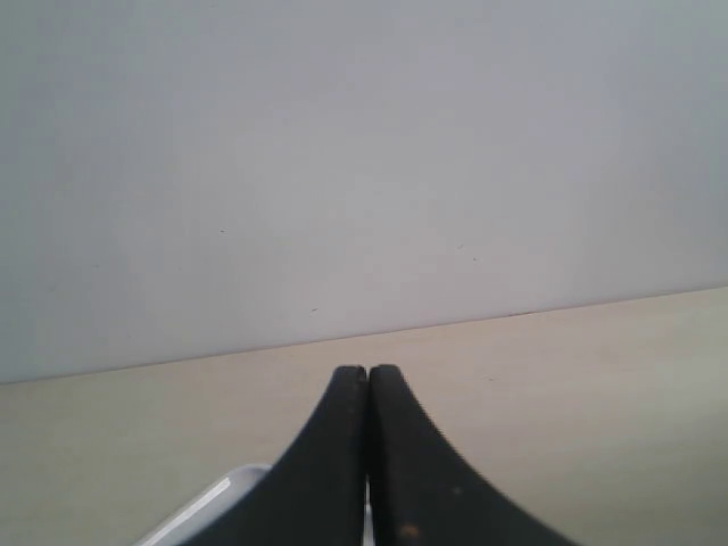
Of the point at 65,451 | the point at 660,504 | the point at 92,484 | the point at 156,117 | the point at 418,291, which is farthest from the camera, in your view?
the point at 418,291

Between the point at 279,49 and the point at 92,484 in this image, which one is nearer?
the point at 92,484

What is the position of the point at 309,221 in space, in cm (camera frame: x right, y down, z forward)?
(-6.3, -3.8, 67.2)

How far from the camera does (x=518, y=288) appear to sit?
0.702 metres

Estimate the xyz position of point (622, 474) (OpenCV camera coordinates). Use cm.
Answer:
(19.6, 16.8, 42.7)

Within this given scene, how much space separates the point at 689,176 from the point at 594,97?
151mm

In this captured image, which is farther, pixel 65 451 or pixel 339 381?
pixel 65 451

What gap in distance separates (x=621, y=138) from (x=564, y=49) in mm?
121

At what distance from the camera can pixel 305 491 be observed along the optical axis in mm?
72

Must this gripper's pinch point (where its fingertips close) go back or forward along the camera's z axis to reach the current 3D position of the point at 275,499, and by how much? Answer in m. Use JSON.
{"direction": "back", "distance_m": 0.050}

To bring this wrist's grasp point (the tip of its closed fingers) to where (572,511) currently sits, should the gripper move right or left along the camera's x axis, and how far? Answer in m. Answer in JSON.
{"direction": "right", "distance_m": 0.147}

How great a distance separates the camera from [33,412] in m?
0.662

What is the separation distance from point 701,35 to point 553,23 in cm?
15.7

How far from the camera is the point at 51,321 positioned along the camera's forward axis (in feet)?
2.375

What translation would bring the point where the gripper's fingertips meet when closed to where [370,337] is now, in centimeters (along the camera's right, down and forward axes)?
(0.8, 7.4, 58.9)

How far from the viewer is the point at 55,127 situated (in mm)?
636

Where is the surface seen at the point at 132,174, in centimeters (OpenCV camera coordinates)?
(-26.7, -9.0, 65.4)

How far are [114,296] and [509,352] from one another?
19.13 inches

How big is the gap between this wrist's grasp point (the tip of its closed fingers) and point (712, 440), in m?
0.443

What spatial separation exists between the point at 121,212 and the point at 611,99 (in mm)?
574

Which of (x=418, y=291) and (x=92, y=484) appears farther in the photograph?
(x=418, y=291)

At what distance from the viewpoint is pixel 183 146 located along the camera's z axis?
0.641m

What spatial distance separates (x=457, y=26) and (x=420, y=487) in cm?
59.3

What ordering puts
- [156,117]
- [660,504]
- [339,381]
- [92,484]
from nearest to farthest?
[339,381], [660,504], [92,484], [156,117]

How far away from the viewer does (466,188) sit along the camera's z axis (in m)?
0.657

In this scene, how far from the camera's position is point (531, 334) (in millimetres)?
652

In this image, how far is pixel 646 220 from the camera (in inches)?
26.36
